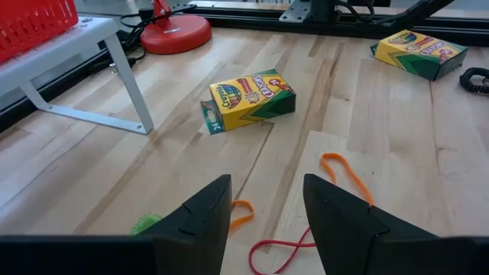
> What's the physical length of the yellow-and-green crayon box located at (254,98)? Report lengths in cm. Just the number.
12.2
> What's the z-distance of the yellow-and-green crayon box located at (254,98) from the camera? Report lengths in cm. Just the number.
30.7
